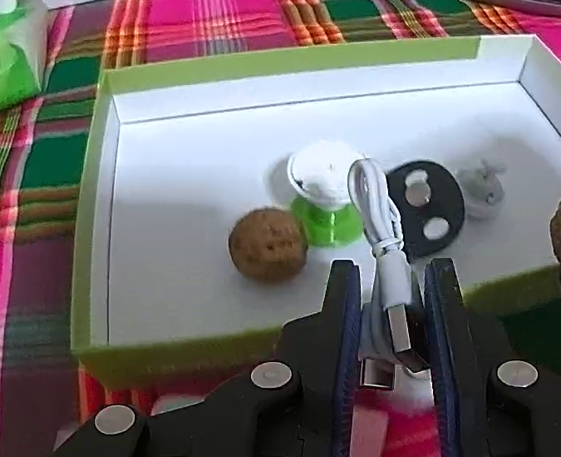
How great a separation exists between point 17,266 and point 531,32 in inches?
14.35

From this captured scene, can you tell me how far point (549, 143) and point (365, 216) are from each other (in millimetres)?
173

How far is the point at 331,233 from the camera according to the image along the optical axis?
0.21 metres

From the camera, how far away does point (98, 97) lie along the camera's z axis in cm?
22.3

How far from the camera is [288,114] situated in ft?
0.86

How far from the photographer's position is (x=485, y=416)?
7.2 cm

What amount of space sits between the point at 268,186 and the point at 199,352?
9.8 cm

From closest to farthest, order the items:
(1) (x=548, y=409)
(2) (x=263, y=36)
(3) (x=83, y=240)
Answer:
(1) (x=548, y=409) → (3) (x=83, y=240) → (2) (x=263, y=36)

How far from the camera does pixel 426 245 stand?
193 mm

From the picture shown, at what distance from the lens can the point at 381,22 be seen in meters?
0.33

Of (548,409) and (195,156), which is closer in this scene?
(548,409)

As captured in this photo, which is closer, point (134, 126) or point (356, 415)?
point (356, 415)

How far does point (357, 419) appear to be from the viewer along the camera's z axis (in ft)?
0.49

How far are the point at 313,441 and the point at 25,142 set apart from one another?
249mm

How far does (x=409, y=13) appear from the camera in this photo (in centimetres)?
33.6

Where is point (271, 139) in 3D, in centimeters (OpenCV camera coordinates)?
(-0.5, -4.4, 25.3)

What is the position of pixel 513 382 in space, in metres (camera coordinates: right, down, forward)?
(0.036, 0.026, 0.074)

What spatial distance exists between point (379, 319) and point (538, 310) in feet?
0.36

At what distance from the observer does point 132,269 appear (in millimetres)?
208

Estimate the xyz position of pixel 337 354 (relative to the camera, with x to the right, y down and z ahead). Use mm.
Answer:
(10, 23, 89)

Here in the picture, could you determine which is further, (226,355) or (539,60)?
(539,60)

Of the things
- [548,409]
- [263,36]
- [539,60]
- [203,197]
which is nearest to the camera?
[548,409]
